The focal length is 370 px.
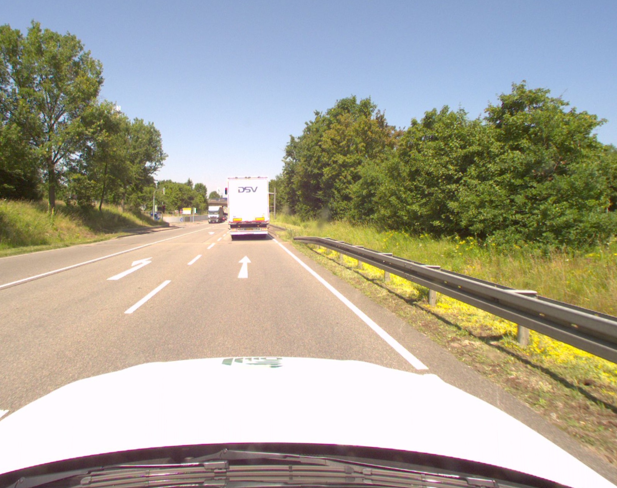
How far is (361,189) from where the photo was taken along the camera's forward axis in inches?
924

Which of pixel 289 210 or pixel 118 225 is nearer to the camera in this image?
pixel 118 225

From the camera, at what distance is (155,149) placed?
45198mm

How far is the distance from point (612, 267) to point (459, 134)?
290 inches

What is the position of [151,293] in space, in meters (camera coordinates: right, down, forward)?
(-3.16, 0.98, 7.14)

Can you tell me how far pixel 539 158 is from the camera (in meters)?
10.3

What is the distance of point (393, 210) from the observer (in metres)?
17.7

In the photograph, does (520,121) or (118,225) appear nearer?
(520,121)

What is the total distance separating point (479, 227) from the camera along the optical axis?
11.0 metres

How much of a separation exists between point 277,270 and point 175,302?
433cm

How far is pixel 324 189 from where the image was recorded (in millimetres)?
36126

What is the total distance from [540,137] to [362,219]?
13.3m

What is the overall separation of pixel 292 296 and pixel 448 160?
8.70 m

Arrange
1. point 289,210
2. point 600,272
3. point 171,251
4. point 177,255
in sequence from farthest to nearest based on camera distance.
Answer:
point 289,210
point 171,251
point 177,255
point 600,272

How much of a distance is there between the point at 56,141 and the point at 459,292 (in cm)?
2950

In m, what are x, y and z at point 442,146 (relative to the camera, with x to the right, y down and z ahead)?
(4.66, -3.48, 14.03)

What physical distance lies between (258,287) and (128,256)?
26.9 feet

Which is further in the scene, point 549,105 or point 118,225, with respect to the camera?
point 118,225

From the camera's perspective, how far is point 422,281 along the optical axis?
5993 millimetres

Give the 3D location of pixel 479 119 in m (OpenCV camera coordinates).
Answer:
(5.55, -4.15, 13.28)

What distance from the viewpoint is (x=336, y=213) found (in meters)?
29.7

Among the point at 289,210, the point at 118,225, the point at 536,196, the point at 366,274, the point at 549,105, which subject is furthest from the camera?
the point at 289,210

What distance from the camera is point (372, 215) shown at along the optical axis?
21.3 meters
